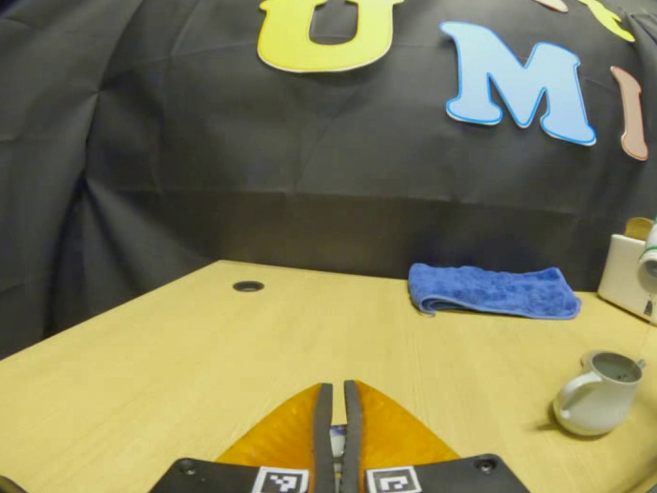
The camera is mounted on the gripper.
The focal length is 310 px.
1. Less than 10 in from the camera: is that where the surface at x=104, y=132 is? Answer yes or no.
No.
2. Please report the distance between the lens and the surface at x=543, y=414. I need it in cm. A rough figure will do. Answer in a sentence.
The surface at x=543, y=414 lies at roughly 20 cm from the camera.
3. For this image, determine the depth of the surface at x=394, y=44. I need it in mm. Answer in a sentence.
The surface at x=394, y=44 is at a depth of 539 mm.
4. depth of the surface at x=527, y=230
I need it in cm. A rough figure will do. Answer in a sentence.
The estimated depth of the surface at x=527, y=230 from the camera is 57 cm.
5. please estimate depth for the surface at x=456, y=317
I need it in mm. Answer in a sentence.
In camera coordinates, the surface at x=456, y=317 has a depth of 462 mm.
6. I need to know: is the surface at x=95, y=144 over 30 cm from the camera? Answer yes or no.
Yes.
